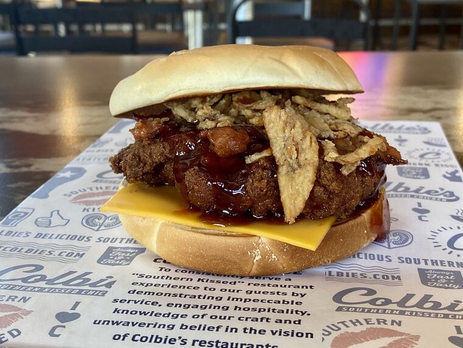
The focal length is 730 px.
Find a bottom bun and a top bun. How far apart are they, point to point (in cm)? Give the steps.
Bottom bun: at (254, 246), depth ≈ 29.9 cm
Top bun: at (233, 74), depth ≈ 29.5 cm
Offset in the image plane ≈ 7.0 cm
Depth offset = 29.9 − 29.5 = 0.4 cm
Total distance = √(offset in the image plane² + depth offset²) = √(7.0² + 0.4²) = 7.0 cm
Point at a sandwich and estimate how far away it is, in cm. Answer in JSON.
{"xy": [248, 159], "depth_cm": 30.1}
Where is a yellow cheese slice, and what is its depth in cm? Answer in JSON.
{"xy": [181, 214], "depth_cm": 30.9}
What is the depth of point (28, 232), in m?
0.33
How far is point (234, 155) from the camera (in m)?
0.30
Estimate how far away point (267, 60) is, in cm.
29.9
